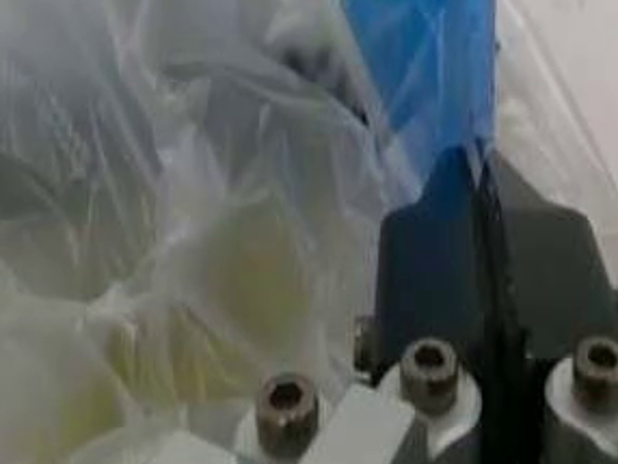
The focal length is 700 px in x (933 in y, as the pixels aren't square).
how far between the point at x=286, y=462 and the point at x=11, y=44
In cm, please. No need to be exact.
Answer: 18 centimetres
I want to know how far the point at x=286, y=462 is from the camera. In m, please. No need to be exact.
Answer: 0.09 metres
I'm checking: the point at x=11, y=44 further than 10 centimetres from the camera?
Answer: yes
